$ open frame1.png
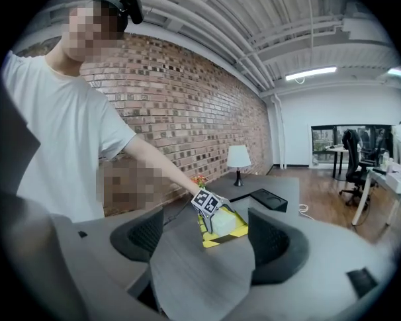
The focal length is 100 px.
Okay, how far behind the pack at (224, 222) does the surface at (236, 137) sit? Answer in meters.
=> 1.06
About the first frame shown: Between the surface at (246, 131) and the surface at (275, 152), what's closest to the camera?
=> surface at (246, 131)
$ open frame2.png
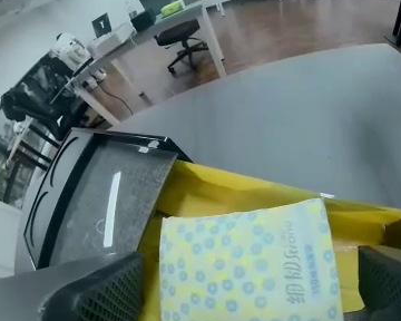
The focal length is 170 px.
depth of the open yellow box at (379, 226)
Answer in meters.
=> 0.08
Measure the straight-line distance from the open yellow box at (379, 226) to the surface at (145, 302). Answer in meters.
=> 0.24
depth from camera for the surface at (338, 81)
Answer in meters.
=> 0.18
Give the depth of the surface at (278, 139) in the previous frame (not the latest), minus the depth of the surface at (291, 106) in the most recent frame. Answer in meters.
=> 2.64
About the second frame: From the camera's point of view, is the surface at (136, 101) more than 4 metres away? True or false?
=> False
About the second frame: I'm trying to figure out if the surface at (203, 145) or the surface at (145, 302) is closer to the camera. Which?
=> surface at (145, 302)
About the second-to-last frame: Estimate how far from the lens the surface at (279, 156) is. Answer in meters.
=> 3.13
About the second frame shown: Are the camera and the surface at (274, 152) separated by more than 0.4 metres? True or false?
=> False
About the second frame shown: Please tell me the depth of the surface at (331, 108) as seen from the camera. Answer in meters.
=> 0.17
